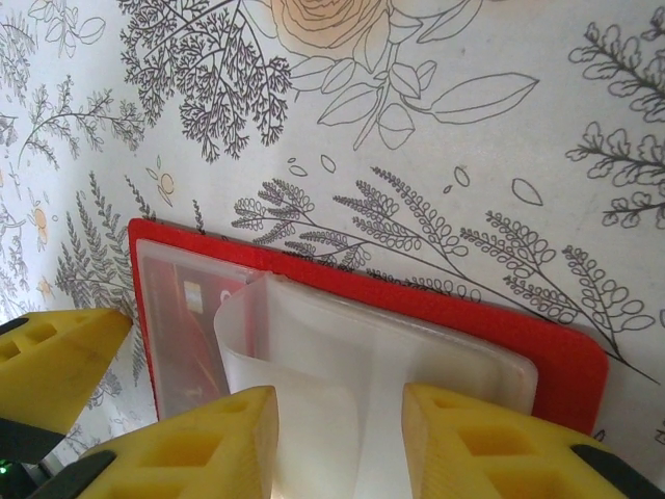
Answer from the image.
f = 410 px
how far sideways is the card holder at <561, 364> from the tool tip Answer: Right by 1.7 inches
